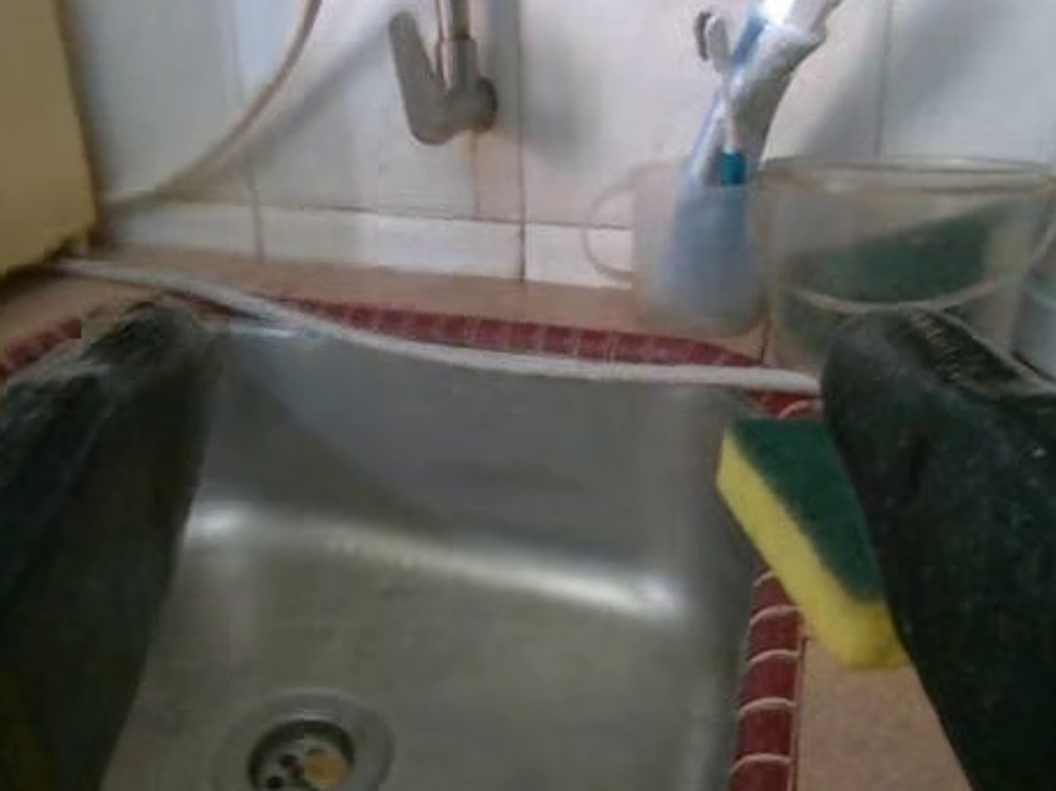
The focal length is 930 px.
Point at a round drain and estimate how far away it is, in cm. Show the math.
Pixel: (305, 755)
Endpoints: (219, 765), (388, 765)
Size in the image = 388 - 219 = 169 px
Actual size ≈ 8.3 cm
Distance = focal length · actual size / size in the image = 930 · 8.3 / 169 = 45.7 cm
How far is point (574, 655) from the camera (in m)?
0.48
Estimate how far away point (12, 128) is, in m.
0.58
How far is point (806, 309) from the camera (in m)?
0.40
